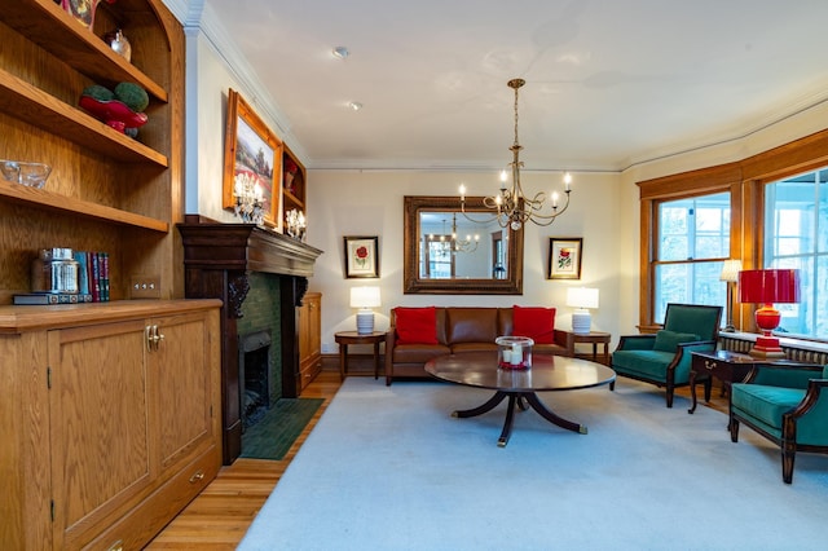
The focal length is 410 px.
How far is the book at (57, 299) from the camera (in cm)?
173.8
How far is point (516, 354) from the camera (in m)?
3.436
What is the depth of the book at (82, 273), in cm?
197.5
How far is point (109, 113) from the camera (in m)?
2.078
